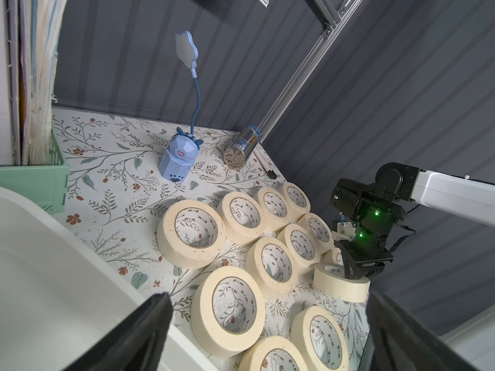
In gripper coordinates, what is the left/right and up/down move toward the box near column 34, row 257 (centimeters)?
left by 25.4 centimeters / down by 8.0 centimeters

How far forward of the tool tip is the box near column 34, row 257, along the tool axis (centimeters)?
approximately 10.7 centimeters

